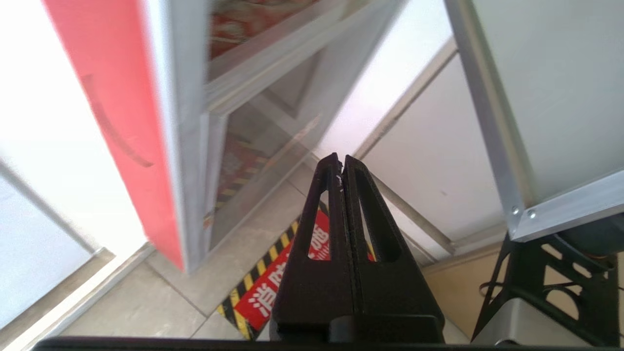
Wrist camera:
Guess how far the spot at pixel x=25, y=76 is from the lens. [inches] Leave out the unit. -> 13.5
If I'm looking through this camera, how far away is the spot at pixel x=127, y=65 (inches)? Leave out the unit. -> 10.3
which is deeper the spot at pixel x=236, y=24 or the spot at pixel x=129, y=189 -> spot at pixel x=129, y=189
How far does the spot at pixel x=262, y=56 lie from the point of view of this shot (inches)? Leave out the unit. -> 15.1
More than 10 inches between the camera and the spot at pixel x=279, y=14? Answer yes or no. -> yes
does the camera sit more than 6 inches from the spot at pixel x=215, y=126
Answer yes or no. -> yes
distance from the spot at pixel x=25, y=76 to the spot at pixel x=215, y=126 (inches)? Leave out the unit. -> 8.2
